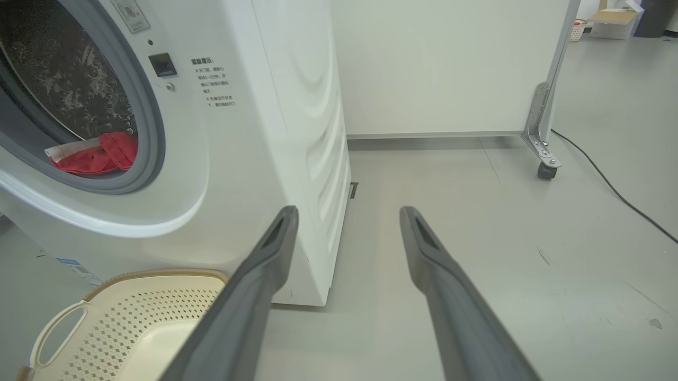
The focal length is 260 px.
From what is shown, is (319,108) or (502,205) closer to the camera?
(319,108)

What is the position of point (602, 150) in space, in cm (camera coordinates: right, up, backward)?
(86.9, 18.3, -79.4)

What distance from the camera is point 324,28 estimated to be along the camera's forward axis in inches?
20.62

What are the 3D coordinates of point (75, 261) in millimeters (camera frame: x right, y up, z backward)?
(-529, -112, -512)

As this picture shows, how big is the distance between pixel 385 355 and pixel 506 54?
80.8 cm

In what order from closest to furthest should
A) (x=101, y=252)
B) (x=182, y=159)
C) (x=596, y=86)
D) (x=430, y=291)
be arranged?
1. (x=430, y=291)
2. (x=182, y=159)
3. (x=101, y=252)
4. (x=596, y=86)

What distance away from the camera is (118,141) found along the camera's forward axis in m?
0.405

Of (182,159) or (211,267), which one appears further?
(211,267)

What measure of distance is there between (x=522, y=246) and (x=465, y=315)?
638mm

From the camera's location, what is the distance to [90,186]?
0.376 meters

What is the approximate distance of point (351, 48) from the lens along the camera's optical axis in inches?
29.24

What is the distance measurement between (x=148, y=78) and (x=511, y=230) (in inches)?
28.67

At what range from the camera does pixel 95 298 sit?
43.5 cm

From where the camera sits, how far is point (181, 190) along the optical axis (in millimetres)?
355

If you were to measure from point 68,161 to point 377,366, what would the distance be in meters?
0.591

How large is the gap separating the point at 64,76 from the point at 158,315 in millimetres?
501

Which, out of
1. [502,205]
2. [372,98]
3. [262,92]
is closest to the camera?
[262,92]

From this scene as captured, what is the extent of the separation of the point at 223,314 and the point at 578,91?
5.672 feet

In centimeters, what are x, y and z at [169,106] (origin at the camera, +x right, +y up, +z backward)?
(-18.0, 11.0, -28.0)

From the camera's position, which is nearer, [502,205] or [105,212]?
[105,212]

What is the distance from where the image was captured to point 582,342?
404mm

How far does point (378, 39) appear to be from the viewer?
2.349ft

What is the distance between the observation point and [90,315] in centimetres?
42.7
